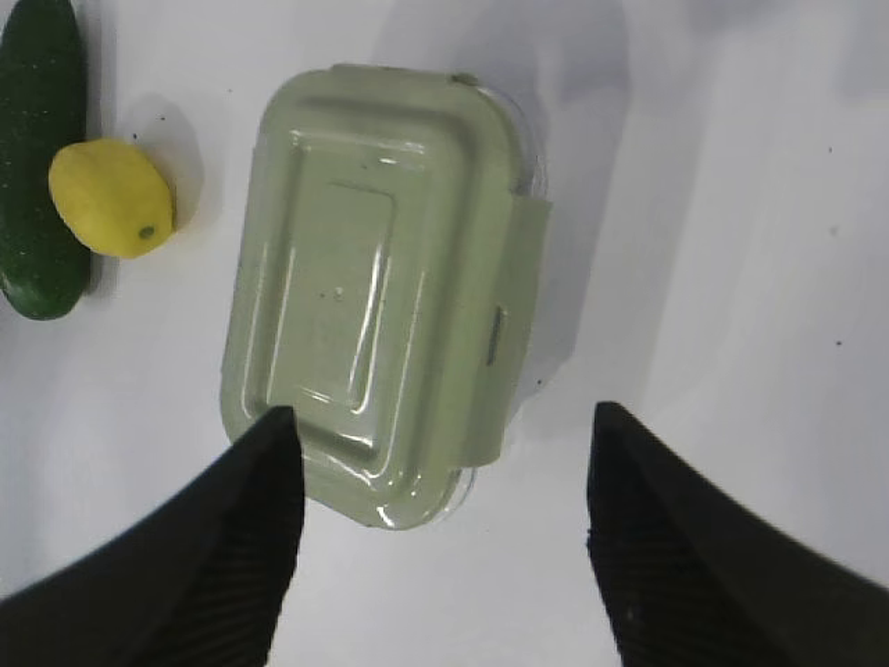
How far to go forward till I'm level with the cucumber?
=> 0.254 metres
Figure out the distance from the fingertips to the lemon.
=> 0.250 metres
Looking at this photo, what's the depth of the lunch box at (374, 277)?
=> 0.209 metres
Quick one: lateral offset from the jaws to the cucumber?
=> left 0.198 metres
How much do the fingers need to go left or right to get in line with the lunch box?
=> left 0.019 metres
